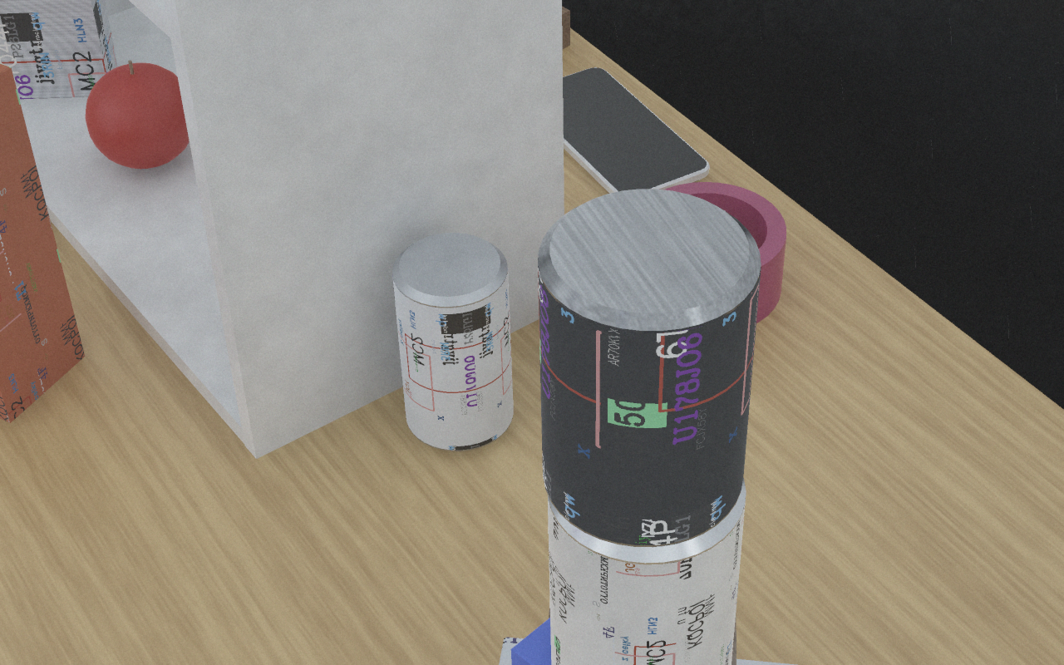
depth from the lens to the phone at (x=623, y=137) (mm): 1285
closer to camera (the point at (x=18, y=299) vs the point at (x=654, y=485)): point at (x=654, y=485)
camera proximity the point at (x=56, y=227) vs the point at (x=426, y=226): point at (x=426, y=226)
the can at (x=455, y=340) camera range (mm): 992
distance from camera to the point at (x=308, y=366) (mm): 1039
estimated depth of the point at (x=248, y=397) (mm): 1023
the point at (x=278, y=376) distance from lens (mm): 1028
